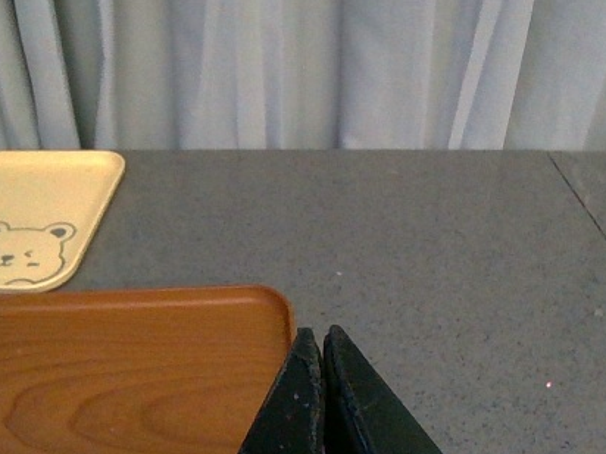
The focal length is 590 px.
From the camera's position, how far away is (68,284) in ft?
1.568

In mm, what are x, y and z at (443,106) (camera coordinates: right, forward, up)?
(150, 634, 130)

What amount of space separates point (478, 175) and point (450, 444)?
33.8 cm

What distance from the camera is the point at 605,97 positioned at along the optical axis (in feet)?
2.111

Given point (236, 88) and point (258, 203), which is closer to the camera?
point (258, 203)

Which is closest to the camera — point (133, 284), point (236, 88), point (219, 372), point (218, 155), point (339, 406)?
point (339, 406)

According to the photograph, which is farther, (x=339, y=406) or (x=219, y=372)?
(x=219, y=372)

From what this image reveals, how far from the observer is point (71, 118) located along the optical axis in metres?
0.656

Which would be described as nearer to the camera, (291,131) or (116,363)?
(116,363)

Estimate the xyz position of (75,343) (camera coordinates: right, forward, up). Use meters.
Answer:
(-0.166, 0.420, -0.085)

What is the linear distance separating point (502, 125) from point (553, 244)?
16.9 centimetres

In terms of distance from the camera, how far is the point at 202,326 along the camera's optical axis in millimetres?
436

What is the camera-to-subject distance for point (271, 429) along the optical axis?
0.074 m

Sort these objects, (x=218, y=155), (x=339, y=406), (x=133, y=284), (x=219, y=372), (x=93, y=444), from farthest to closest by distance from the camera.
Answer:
(x=218, y=155) → (x=133, y=284) → (x=219, y=372) → (x=93, y=444) → (x=339, y=406)

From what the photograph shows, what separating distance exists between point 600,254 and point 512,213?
0.280 feet

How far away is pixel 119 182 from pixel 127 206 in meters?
0.048

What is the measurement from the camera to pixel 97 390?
0.387 meters

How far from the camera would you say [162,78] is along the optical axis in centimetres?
63.7

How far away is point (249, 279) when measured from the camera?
0.486m

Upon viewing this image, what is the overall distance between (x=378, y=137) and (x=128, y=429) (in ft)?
1.378

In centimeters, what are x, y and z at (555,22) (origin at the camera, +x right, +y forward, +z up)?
(24.6, 57.7, 20.0)

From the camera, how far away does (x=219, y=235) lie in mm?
536

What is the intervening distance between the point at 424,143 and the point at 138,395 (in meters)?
0.425
